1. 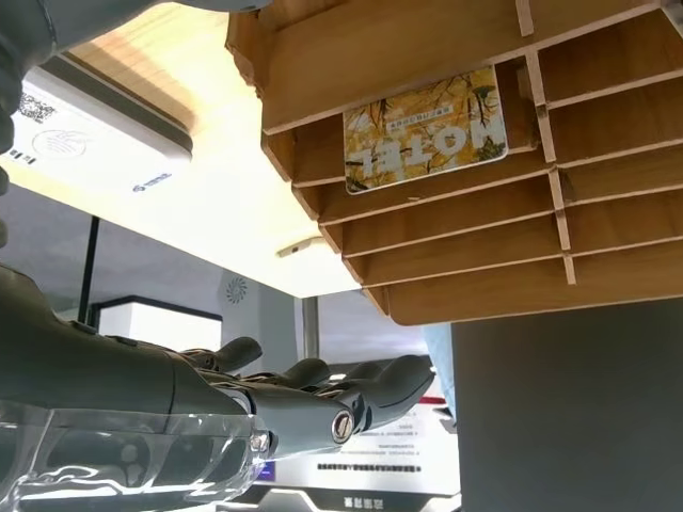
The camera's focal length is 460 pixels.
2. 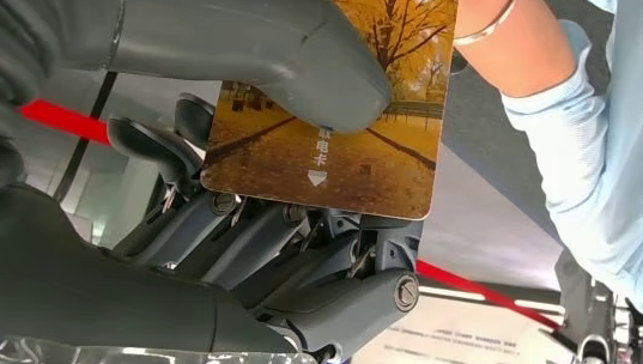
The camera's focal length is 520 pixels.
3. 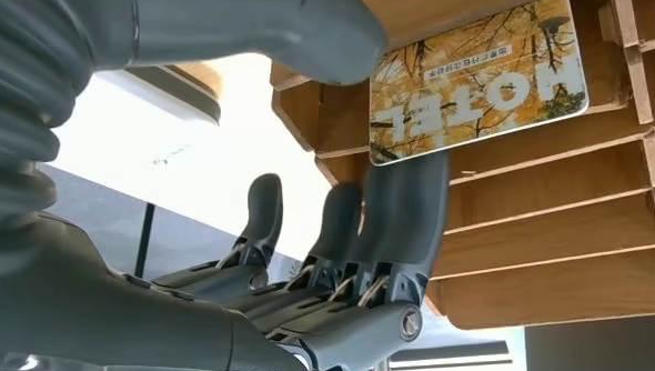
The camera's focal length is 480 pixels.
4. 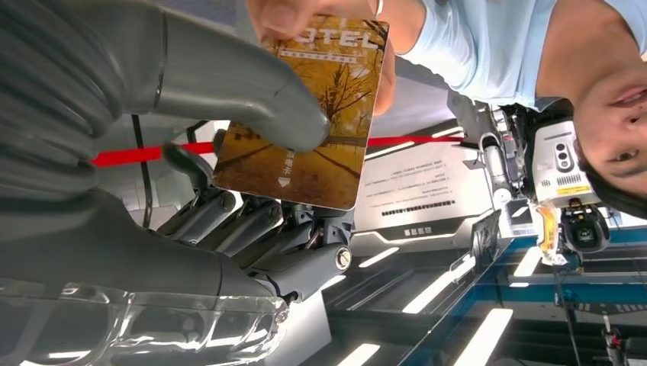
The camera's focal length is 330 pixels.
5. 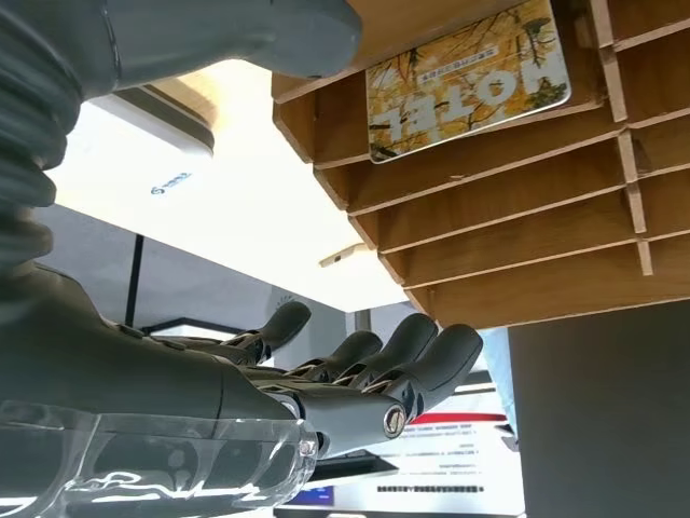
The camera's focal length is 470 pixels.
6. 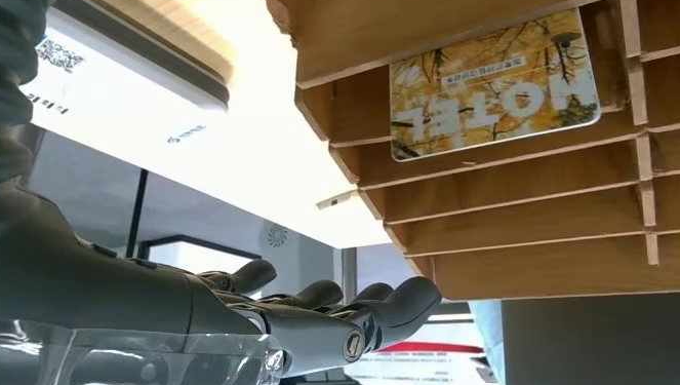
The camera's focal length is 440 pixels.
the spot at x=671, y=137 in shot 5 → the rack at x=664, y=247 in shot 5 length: 2.2 inches.
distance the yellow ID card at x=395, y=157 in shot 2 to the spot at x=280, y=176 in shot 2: 1.1 inches.
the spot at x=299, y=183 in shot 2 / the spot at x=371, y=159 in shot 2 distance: 0.7 inches.
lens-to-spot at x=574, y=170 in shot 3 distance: 6.4 inches.
